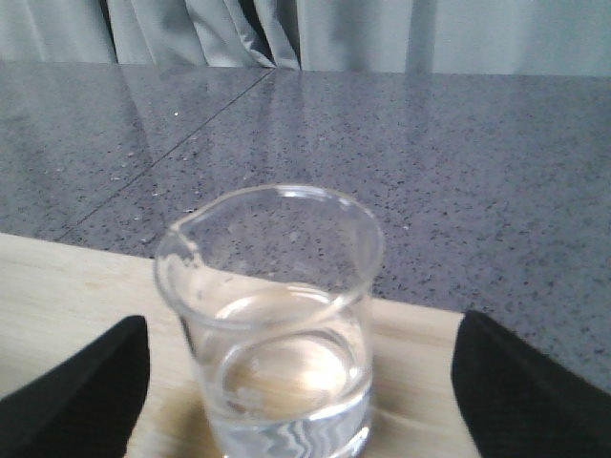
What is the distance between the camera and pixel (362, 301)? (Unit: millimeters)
Somewhere near 165 mm.
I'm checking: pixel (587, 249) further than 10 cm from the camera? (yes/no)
Yes.
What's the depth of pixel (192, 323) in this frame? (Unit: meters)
0.117 m, roughly.
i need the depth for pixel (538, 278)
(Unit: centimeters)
Maybe 19.6 cm.
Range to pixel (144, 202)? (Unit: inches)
The depth is 10.6 in.
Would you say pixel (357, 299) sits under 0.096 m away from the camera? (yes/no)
No.
